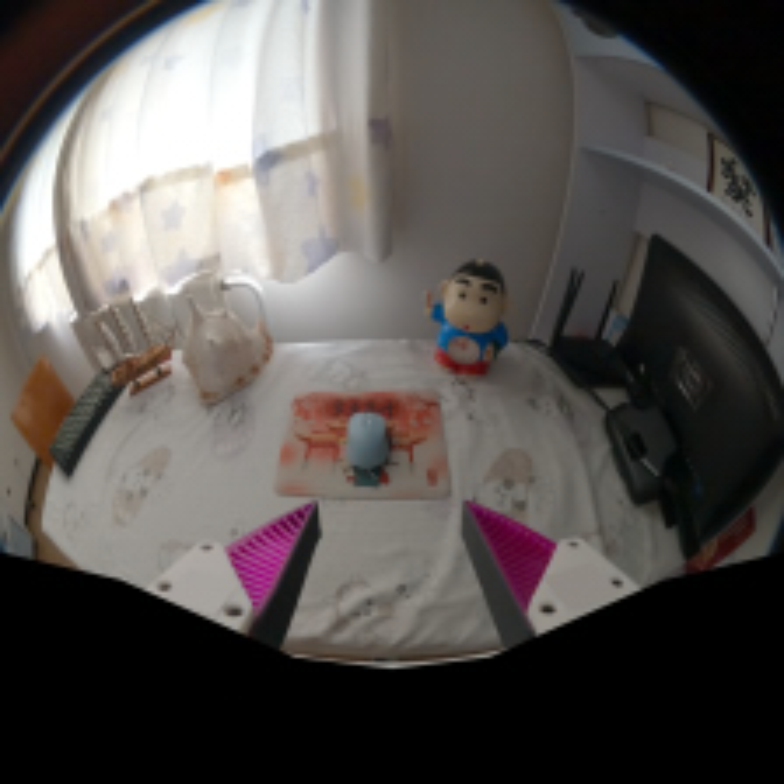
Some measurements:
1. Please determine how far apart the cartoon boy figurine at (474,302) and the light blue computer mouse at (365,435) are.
I'd say 27.2 centimetres.
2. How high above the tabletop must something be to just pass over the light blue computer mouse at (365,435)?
It reaches 4.4 centimetres.
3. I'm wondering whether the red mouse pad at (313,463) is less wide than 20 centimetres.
no
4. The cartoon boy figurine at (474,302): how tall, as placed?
Its top is 21.1 centimetres up.
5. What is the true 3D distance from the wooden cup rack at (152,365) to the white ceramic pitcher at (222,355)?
~23.4 centimetres
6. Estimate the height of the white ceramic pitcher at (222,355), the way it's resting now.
It's 13.6 centimetres tall.
